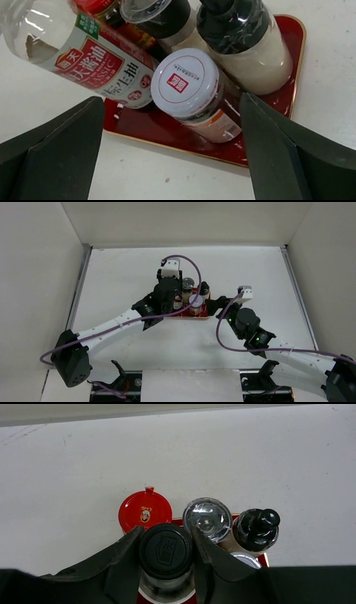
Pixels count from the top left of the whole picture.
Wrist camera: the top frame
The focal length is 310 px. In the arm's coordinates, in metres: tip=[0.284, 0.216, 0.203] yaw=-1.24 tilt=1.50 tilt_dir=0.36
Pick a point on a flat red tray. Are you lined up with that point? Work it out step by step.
Flat red tray: pixel (285, 86)
Spot straight below the gripper: (274, 184)
Offset right in the image ≈ 0.029 m
Offset up in the image ≈ 0.090 m
Image right, in the arm's axes = (cos(yaw), sin(yaw)) = (cos(-1.24), sin(-1.24)) = (0.325, -0.946)
Image up, in the arm's axes = (-sin(yaw), cos(yaw)) = (0.946, 0.325)
Move = offset right * image right + offset up * image up = 0.029 * (0.325, -0.946) + 0.090 * (0.946, 0.325) = (0.095, 0.002) m
New position = tip + move = (0.284, 0.216) + (0.095, 0.002) = (0.379, 0.218) m
Distance to move = sqrt(0.095^2 + 0.002^2) = 0.095 m
Lined up (within 0.02 m)? 0.095 >= 0.02, so no
